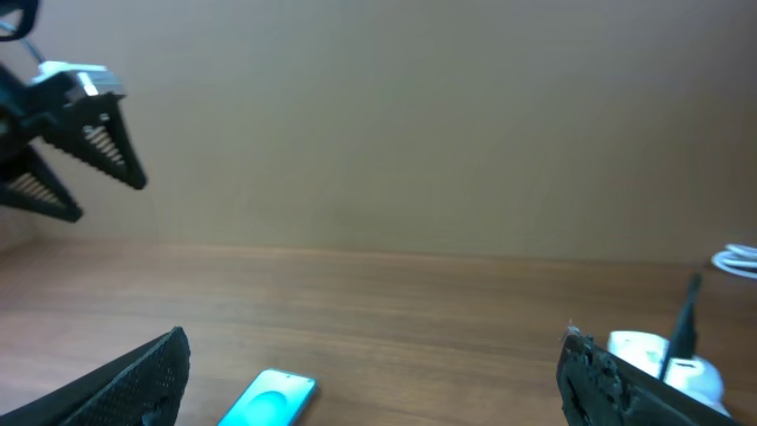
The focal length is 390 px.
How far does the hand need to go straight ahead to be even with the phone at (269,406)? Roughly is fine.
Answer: 7 inches more.
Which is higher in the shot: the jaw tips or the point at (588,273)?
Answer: The point at (588,273) is higher in the shot.
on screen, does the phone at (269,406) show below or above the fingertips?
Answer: The phone at (269,406) appears below the fingertips in the camera image.
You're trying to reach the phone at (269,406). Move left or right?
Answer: I'd say left.
